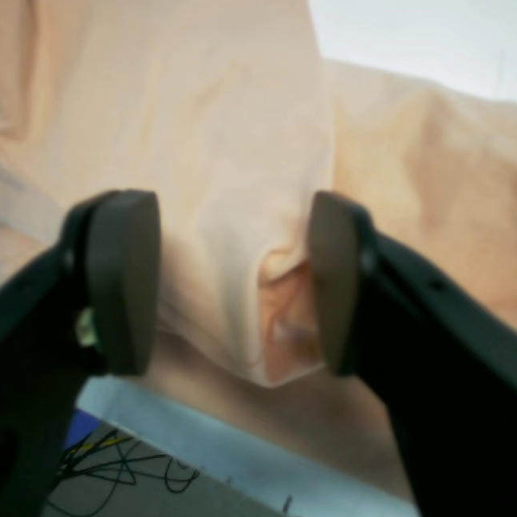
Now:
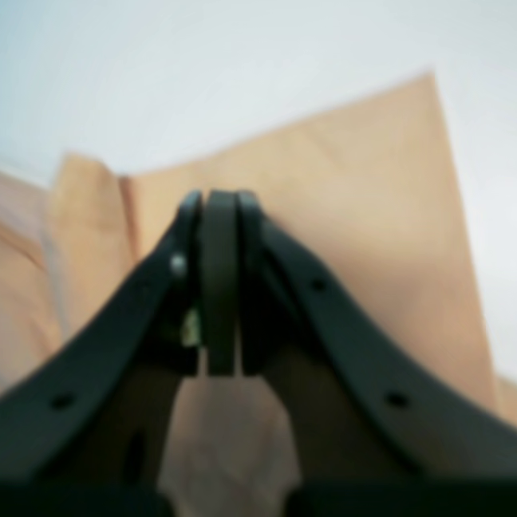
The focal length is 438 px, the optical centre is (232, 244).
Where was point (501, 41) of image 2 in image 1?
out of view
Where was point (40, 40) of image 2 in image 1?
out of view
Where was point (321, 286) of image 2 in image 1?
on the gripper
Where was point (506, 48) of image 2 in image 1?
out of view
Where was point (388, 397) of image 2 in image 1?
on the gripper
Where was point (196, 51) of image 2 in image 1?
out of view
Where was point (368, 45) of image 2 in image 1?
out of view
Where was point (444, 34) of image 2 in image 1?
out of view
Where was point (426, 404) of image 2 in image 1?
on the gripper
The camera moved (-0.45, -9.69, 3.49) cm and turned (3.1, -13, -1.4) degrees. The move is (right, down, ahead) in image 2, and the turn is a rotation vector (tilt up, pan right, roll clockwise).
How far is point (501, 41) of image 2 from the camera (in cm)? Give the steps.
In image 1: out of view, so can't triangulate
Depth by eye ≈ 11.8 cm
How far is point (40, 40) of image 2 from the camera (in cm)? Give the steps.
In image 1: out of view, so can't triangulate
Depth by eye ≈ 20.3 cm
